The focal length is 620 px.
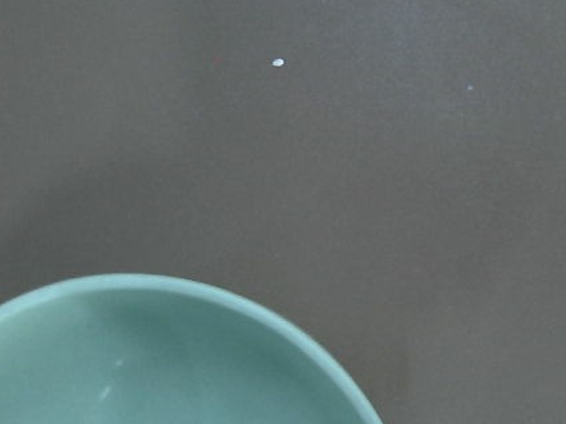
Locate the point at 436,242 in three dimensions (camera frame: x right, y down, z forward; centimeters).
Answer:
(4.9, 1.0, 19.5)

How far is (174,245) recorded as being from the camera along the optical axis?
20.4cm

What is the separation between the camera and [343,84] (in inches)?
7.83

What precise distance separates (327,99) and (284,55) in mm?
20

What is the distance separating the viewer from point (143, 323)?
7.47 inches

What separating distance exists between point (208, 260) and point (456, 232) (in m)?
0.081

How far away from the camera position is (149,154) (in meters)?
0.205

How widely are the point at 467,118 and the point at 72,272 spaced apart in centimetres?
13.7

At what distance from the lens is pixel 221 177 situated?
203 mm

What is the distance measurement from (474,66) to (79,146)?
5.14 inches

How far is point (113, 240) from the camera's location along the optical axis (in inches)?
8.12

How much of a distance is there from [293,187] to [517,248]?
0.074 meters

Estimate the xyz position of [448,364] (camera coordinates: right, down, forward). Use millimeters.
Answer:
(53, 49, 195)

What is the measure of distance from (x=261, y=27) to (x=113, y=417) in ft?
0.429

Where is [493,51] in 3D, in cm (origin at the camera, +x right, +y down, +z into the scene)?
(6.7, -5.2, 19.4)

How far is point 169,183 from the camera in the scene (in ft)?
0.671

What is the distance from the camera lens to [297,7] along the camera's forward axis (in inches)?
7.90

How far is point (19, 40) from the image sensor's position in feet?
0.689
